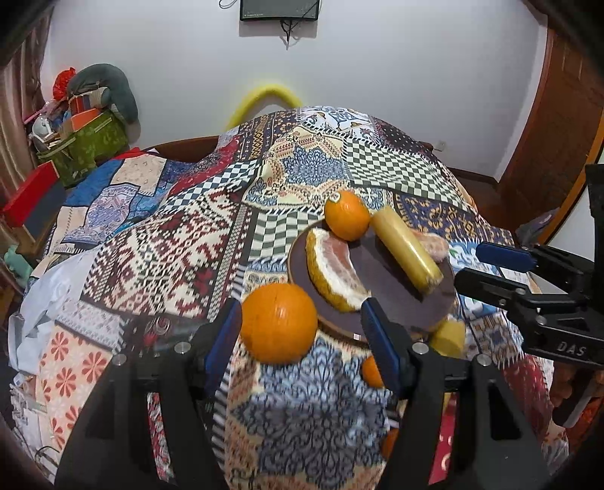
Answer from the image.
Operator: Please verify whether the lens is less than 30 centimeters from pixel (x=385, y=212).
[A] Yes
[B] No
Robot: A
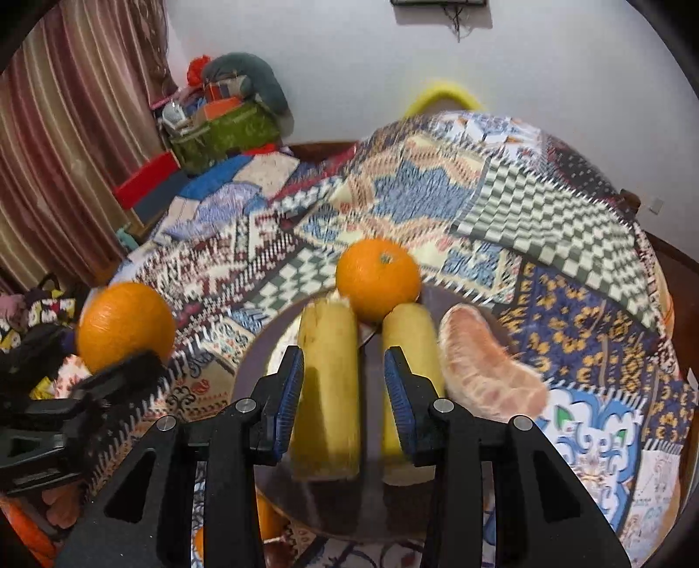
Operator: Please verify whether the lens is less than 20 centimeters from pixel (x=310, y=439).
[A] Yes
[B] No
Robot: A
